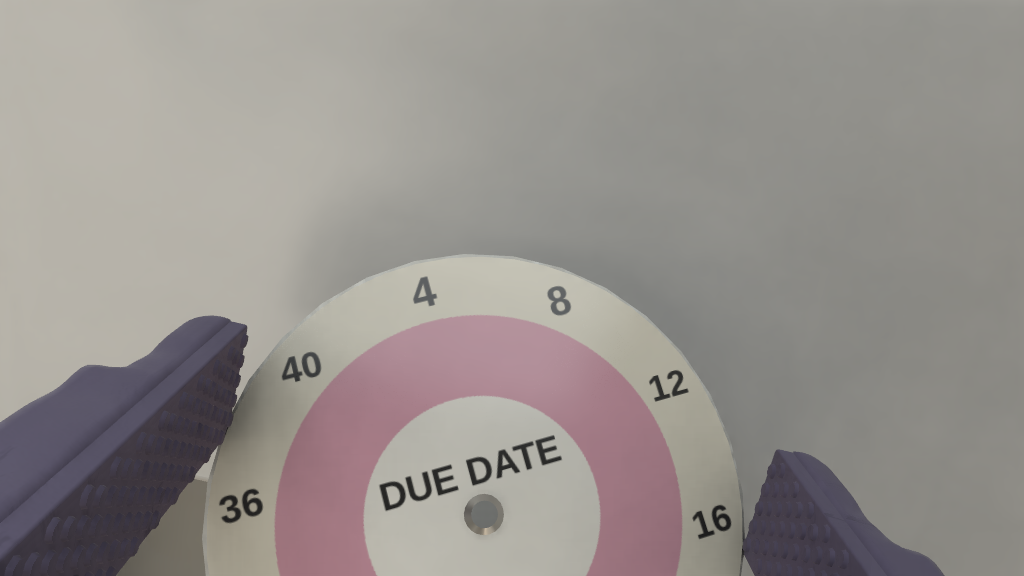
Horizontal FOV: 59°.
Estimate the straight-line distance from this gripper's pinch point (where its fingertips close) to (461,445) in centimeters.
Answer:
0.9

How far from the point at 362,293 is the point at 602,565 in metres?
0.074

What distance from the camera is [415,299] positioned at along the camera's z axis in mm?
191

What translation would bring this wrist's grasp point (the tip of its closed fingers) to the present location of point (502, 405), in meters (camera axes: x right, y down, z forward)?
(0.000, -0.007, 0.004)

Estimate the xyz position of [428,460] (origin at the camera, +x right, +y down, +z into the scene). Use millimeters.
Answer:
(-17, 35, 183)

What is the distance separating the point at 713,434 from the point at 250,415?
96 millimetres

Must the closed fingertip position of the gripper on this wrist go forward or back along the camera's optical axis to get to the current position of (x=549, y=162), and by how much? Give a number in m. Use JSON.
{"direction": "forward", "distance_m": 0.038}

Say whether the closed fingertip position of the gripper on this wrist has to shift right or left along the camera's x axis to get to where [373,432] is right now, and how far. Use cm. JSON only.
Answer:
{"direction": "left", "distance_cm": 2.6}

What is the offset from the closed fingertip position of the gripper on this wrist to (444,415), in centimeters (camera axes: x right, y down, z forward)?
(-1.2, -0.5, 0.2)

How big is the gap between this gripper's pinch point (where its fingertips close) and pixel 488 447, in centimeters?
0.4

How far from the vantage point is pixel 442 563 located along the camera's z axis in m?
0.178

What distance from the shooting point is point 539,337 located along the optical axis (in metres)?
0.192

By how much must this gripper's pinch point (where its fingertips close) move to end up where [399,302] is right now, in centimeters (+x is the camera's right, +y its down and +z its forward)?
(-2.2, -2.8, 0.7)

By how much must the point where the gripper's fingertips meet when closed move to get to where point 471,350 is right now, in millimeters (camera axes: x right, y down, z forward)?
(-7, -18, 6)

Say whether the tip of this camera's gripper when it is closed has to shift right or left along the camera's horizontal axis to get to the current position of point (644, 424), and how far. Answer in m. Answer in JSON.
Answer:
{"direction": "right", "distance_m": 0.030}

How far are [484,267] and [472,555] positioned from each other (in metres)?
0.060

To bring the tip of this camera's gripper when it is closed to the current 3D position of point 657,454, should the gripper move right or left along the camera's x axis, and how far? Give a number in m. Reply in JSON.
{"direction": "right", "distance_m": 0.032}

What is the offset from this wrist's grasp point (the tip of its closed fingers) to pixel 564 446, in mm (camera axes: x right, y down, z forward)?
(13, 2, 4)

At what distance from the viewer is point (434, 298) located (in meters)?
0.191

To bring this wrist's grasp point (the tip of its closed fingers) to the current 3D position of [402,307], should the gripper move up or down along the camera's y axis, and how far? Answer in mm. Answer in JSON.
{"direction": "up", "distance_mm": 27}
